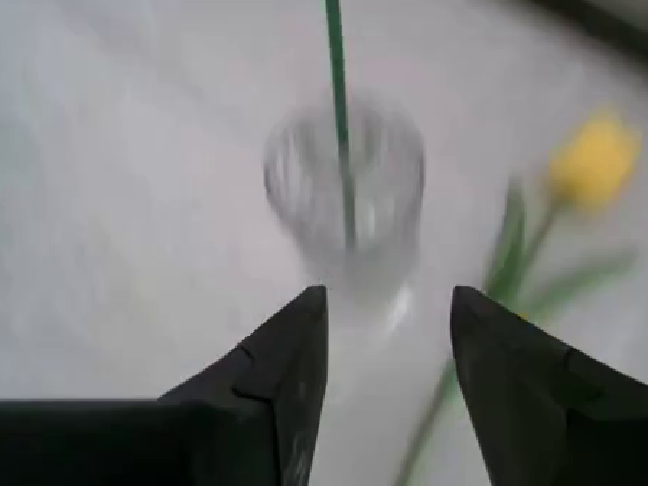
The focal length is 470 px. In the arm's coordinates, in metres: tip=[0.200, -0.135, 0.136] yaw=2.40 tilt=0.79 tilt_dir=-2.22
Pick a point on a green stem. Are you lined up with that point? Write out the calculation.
Green stem: pixel (446, 387)
Where the gripper would land, going straight down: (394, 378)
Gap right in the image ≈ 0.025 m
Gap up in the image ≈ -0.004 m
Image right, in the arm's axes = (cos(yaw), sin(yaw)) = (cos(2.40), sin(2.40)) = (-0.737, 0.675)
Image up, in the arm's axes = (-sin(yaw), cos(yaw)) = (-0.675, -0.737)
Move = gap right * image right + gap up * image up = 0.025 * (-0.737, 0.675) + (-0.004) * (-0.675, -0.737) = (-0.016, 0.020) m
Goal = tip + move = (0.200, -0.135) + (-0.016, 0.020) = (0.184, -0.115) m
Length of the move = sqrt((-0.016)^2 + 0.020^2) = 0.026 m
Lined up (within 0.02 m)? 0.026 >= 0.02, so no
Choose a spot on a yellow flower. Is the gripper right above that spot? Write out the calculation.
Yellow flower: pixel (593, 162)
Where the gripper would land, going straight down: (394, 378)
Gap right in the image ≈ 0.106 m
Gap up in the image ≈ 0.104 m
Image right, in the arm's axes = (cos(yaw), sin(yaw)) = (cos(2.40), sin(2.40)) = (-0.737, 0.675)
Image up, in the arm's axes = (-sin(yaw), cos(yaw)) = (-0.675, -0.737)
Move = gap right * image right + gap up * image up = 0.106 * (-0.737, 0.675) + 0.104 * (-0.675, -0.737) = (-0.148, -0.005) m
Goal = tip + move = (0.200, -0.135) + (-0.148, -0.005) = (0.052, -0.140) m
Length of the move = sqrt((-0.148)^2 + (-0.005)^2) = 0.148 m
Lined up (within 0.02 m)? 0.148 >= 0.02, so no
